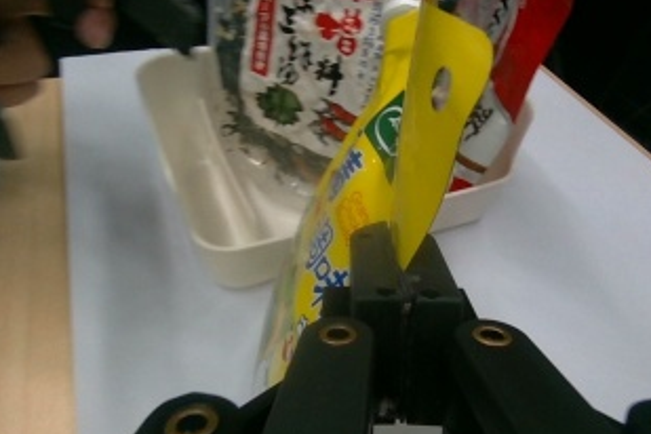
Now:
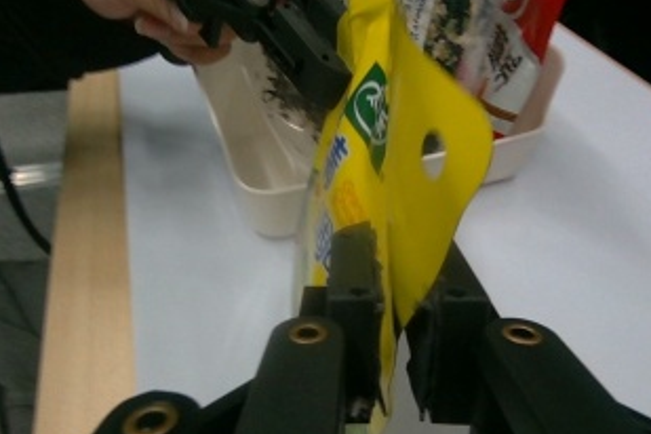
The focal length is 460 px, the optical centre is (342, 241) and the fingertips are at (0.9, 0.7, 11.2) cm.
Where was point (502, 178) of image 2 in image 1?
[470, 220]
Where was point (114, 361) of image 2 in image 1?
[54, 431]
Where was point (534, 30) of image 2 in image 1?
[507, 86]
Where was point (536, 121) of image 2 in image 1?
[503, 170]
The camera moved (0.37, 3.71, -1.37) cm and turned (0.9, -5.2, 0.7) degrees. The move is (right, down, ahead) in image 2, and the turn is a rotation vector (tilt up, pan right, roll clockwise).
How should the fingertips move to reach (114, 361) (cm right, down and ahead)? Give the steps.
Same point in image 1: (54, 431)
Lens distortion: small
With the camera's turn undone = (54, 431) rotated by (-0.9, 5.2, -0.7) degrees = (110, 433)
Disparity in y = 433 − 361 = 72 px
Pixels from centre = 433 − 241 = 192 px
Depth = (focal length × move down − pixels from centre × move ahead) ÷ disparity = (460 × 3.71 − 192 × (-1.37)) ÷ 72 = (1706.6 − (-263.04)) ÷ 72 = 1969.64 ÷ 72 = 27.4 cm
Right of the camera = (x − centre x) × depth ÷ focal length = (114 − 342) × 27.4 ÷ 460 = -13.6 cm
Down from the camera = (y − centre y) × depth ÷ focal length = (361 − 241) × 27.4 ÷ 460 = 7.1 cm
From the fingertips = (right, down, depth) − fingertips = (-13.6, 7.1, 27.4) − (0.9, 0.7, 11.2) = (-14.5, 6.4, 16.2) cm
Would the fingertips close on that exact spot? no
